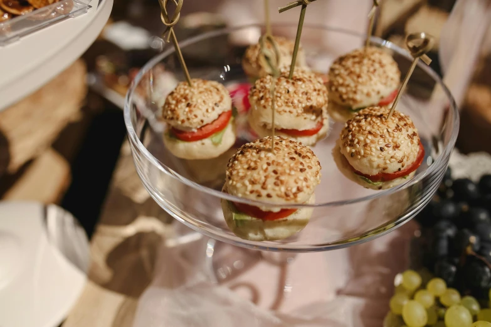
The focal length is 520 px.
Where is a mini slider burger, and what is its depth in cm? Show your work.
Location: (270, 188)
Endpoints: (245, 238), (294, 141)
Apparent size = √((294 − 245)² + (238 − 141)²) = 109 px
Real size ≈ 5.7 cm
Depth = focal length × real size ÷ apparent size = 520 × 5.7 ÷ 109 = 27.2 cm
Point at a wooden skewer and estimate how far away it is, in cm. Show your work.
Location: (274, 74)
Endpoints: (268, 34), (274, 151)
Apparent size = √((274 − 268)² + (151 − 34)²) = 117 px
Real size ≈ 5.5 cm
Depth = focal length × real size ÷ apparent size = 520 × 5.5 ÷ 117 = 24.4 cm
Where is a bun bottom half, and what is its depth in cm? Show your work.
Location: (268, 225)
Endpoints: (227, 225), (308, 222)
Apparent size = √((308 − 227)² + (225 − 222)²) = 81 px
Real size ≈ 4.2 cm
Depth = focal length × real size ÷ apparent size = 520 × 4.2 ÷ 81 = 27.0 cm
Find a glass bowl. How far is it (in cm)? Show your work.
Location: (332, 192)
Endpoints: (126, 124), (448, 160)
Apparent size = √((448 − 126)² + (160 − 124)²) = 324 px
Real size ≈ 21.2 cm
Depth = focal length × real size ÷ apparent size = 520 × 21.2 ÷ 324 = 34.0 cm
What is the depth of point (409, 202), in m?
0.279
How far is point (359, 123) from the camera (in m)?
0.300
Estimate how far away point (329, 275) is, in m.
0.372
